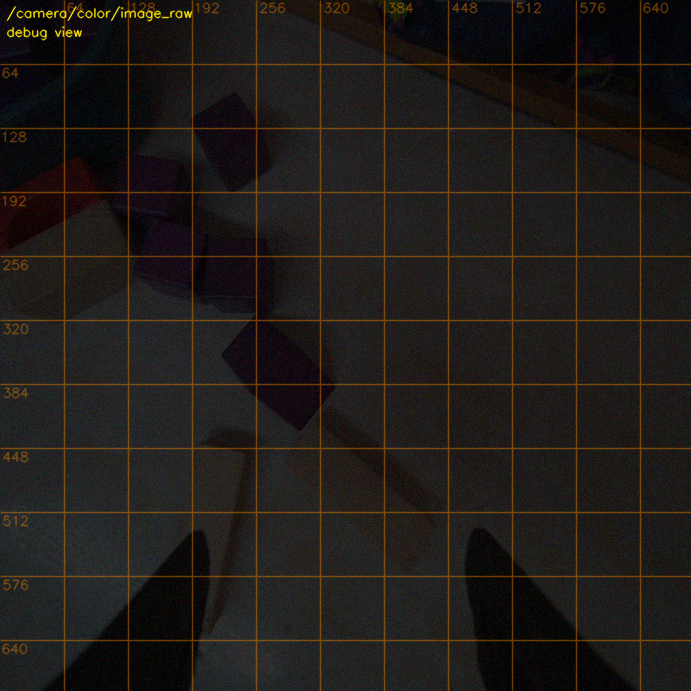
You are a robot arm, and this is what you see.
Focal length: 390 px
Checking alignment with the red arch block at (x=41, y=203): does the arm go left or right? Left, no doubt.
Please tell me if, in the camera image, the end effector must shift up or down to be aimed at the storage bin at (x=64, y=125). Up.
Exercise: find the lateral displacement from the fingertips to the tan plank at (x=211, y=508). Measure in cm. Around 5.8 cm to the left.
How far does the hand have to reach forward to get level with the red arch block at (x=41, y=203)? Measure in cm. 14.1 cm ahead.
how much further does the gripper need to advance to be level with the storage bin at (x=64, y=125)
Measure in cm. Something like 13.7 cm.
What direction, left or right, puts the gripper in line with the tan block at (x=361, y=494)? It's right for the tan block at (x=361, y=494).
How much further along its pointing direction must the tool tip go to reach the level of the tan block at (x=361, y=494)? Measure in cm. Something like 7.2 cm.
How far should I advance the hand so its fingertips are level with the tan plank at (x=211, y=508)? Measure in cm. About 6.5 cm, forward only.
